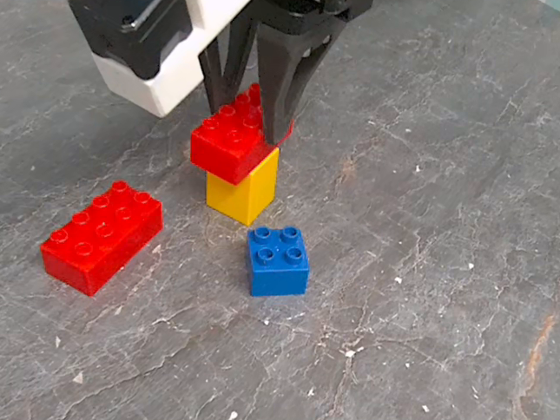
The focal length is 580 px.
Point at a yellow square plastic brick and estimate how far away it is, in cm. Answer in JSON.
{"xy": [241, 189], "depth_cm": 34.5}
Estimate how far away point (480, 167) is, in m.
0.44
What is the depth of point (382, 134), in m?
0.45
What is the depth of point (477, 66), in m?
0.55
